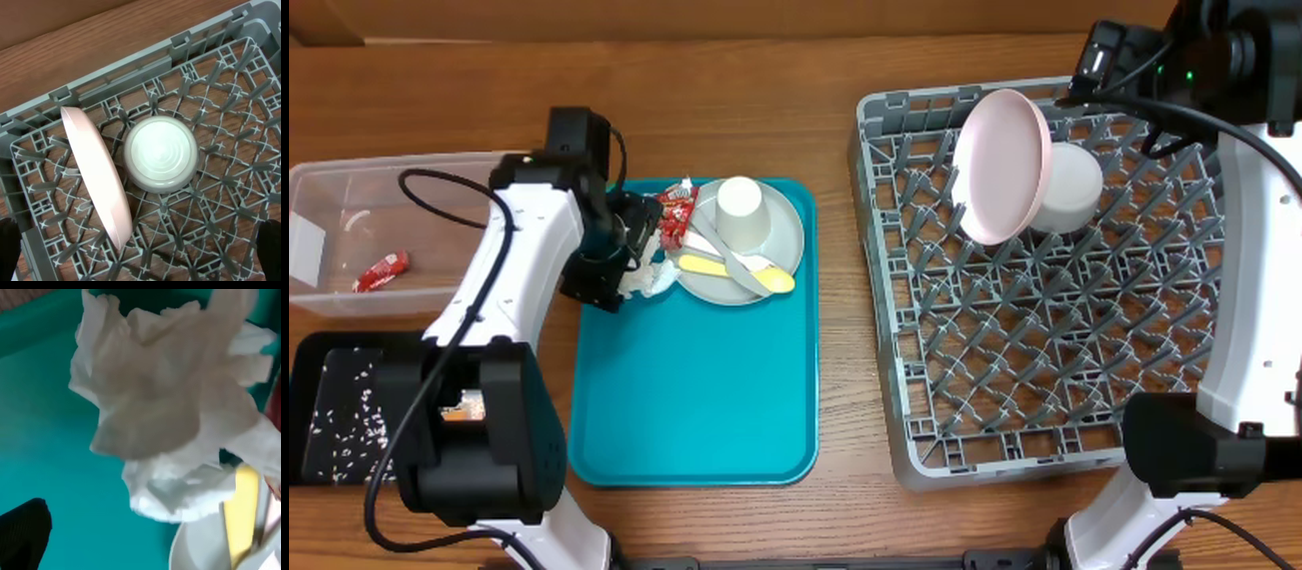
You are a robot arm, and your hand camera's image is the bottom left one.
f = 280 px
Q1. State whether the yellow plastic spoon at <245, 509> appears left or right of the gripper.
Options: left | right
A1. right

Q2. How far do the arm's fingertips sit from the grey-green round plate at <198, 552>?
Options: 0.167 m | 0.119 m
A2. 0.119 m

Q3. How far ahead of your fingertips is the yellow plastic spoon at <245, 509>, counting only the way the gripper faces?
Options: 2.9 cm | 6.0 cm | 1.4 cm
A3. 6.0 cm

